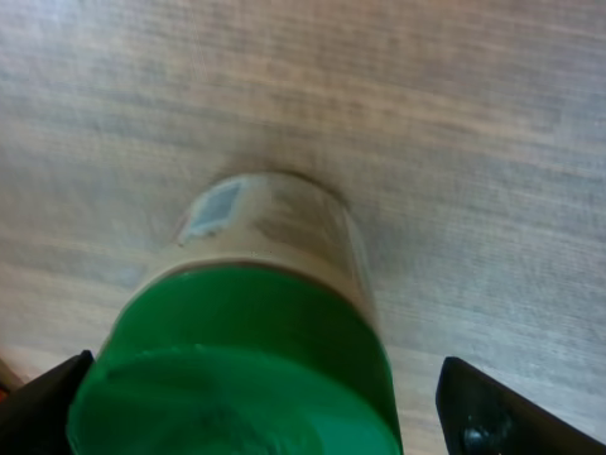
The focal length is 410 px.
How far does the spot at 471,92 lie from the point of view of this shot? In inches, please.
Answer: 5
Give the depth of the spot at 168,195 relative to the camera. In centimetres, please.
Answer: 14
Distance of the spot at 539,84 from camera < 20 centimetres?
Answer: Yes
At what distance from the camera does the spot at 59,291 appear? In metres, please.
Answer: 0.16
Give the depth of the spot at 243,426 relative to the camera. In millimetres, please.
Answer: 75
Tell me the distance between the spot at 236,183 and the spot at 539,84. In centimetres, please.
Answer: 10
